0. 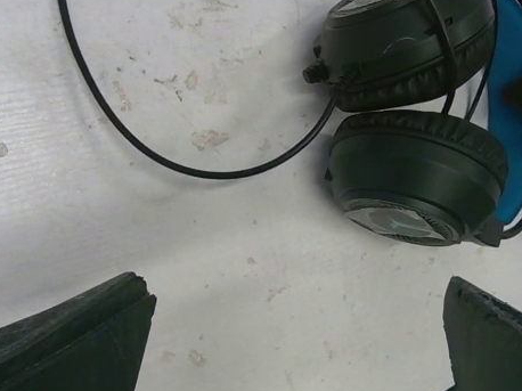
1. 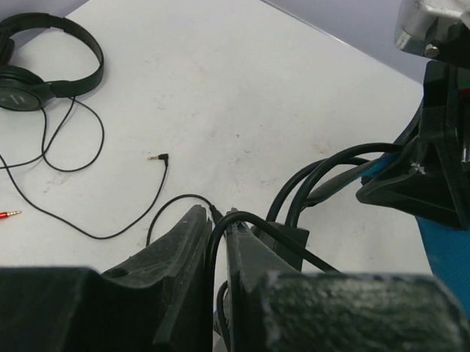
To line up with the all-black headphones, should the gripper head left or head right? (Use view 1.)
left

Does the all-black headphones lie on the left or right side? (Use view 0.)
right

